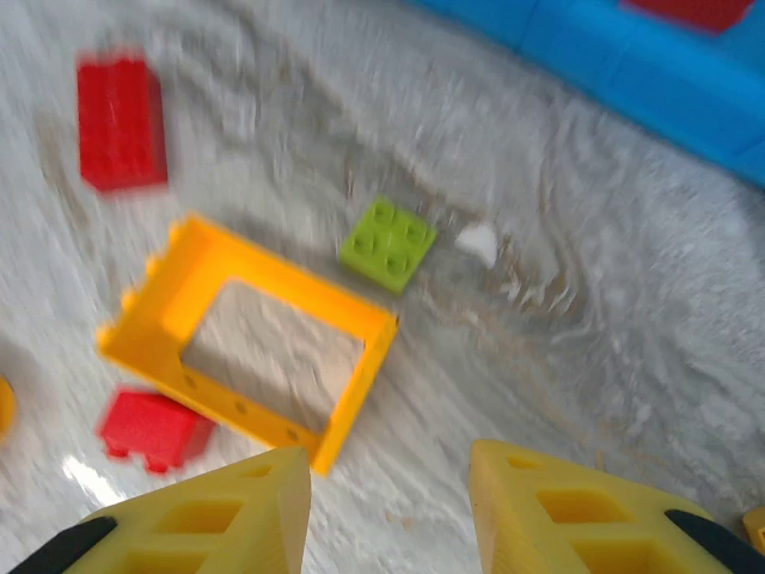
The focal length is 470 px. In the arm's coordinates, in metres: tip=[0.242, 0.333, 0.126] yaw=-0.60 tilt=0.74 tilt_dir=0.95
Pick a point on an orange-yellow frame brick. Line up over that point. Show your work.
Orange-yellow frame brick: pixel (163, 313)
Going straight down, the gripper lands at: (383, 448)
Gap right in the image ≈ -0.093 m
Gap up in the image ≈ 0.056 m
Image right, in the arm's axes = (cos(yaw), sin(yaw)) = (cos(-0.60), sin(-0.60)) = (0.825, -0.565)
Image up, in the arm's axes = (-sin(yaw), cos(yaw)) = (0.565, 0.825)
Move = gap right × image right + gap up × image up = -0.093 × (0.825, -0.565) + 0.056 × (0.565, 0.825) = (-0.045, 0.099) m
Target = tip + move = (0.242, 0.333) + (-0.045, 0.099) = (0.197, 0.432) m
Length of the move = √((-0.045)² + 0.099²) = 0.109 m
Lined up to begin with (within 0.02 m)? 0.109 ≥ 0.02, so no
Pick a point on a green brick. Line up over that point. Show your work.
Green brick: pixel (386, 248)
Going straight down, the gripper lands at: (383, 448)
Gap right in the image ≈ 0.002 m
Gap up in the image ≈ 0.082 m
Image right, in the arm's axes = (cos(yaw), sin(yaw)) = (cos(-0.60), sin(-0.60)) = (0.825, -0.565)
Image up, in the arm's axes = (-sin(yaw), cos(yaw)) = (0.565, 0.825)
Move = gap right × image right + gap up × image up = 0.002 × (0.825, -0.565) + 0.082 × (0.565, 0.825) = (0.048, 0.067) m
Target = tip + move = (0.242, 0.333) + (0.048, 0.067) = (0.290, 0.400) m
Length of the move = √(0.048² + 0.067²) = 0.082 m
Lined up to begin with (within 0.02 m)? 0.082 ≥ 0.02, so no
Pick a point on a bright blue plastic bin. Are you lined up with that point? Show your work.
Bright blue plastic bin: pixel (691, 84)
Going straight down, the gripper lands at: (383, 448)
Gap right in the image ≈ 0.128 m
Gap up in the image ≈ 0.140 m
Image right, in the arm's axes = (cos(yaw), sin(yaw)) = (cos(-0.60), sin(-0.60)) = (0.825, -0.565)
Image up, in the arm's axes = (-sin(yaw), cos(yaw)) = (0.565, 0.825)
Move = gap right × image right + gap up × image up = 0.128 × (0.825, -0.565) + 0.140 × (0.565, 0.825) = (0.185, 0.043) m
Target = tip + move = (0.242, 0.333) + (0.185, 0.043) = (0.427, 0.376) m
Length of the move = √(0.185² + 0.043²) = 0.190 m
Lined up (within 0.02 m)? 0.190 ≥ 0.02, so no
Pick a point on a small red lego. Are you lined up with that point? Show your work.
Small red lego: pixel (123, 156)
Going straight down, the gripper lands at: (383, 448)
Gap right in the image ≈ -0.114 m
Gap up in the image ≈ 0.126 m
Image right, in the arm's axes = (cos(yaw), sin(yaw)) = (cos(-0.60), sin(-0.60)) = (0.825, -0.565)
Image up, in the arm's axes = (-sin(yaw), cos(yaw)) = (0.565, 0.825)
Move = gap right × image right + gap up × image up = -0.114 × (0.825, -0.565) + 0.126 × (0.565, 0.825) = (-0.023, 0.168) m
Target = tip + move = (0.242, 0.333) + (-0.023, 0.168) = (0.219, 0.501) m
Length of the move = √((-0.023)² + 0.168²) = 0.170 m
Lined up (within 0.02 m)? 0.170 ≥ 0.02, so no
